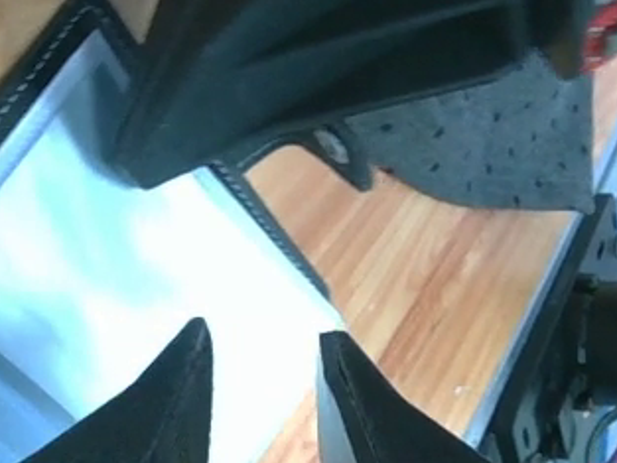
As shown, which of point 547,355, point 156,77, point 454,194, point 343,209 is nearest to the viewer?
point 156,77

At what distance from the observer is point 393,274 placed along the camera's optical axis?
11.16 inches

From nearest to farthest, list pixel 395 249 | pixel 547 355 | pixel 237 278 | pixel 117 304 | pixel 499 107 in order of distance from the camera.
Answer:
pixel 117 304
pixel 237 278
pixel 395 249
pixel 499 107
pixel 547 355

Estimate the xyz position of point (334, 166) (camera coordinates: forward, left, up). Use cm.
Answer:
(24.8, -0.7, 1.9)

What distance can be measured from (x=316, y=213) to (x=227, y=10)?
4.53 inches

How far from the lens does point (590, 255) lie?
45.7 cm

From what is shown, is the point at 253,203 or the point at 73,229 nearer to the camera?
the point at 73,229

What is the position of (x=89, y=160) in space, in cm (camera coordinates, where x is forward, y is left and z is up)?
(16.9, 4.4, 1.4)

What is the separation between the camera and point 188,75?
0.144 m

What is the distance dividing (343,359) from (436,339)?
7.53 inches

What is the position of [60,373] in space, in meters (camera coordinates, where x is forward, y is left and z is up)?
(0.162, 0.048, -0.027)

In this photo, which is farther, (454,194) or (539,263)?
(539,263)

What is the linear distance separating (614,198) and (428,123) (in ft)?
0.891

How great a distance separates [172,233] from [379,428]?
0.339ft

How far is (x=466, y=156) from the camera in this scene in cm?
30.8

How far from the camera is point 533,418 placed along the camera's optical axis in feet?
1.239

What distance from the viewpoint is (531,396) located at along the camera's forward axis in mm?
375

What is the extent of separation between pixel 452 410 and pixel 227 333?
0.144m

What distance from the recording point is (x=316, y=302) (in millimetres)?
240

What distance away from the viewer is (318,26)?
14.7cm

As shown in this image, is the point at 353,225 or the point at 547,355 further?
the point at 547,355

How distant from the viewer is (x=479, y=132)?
12.58 inches
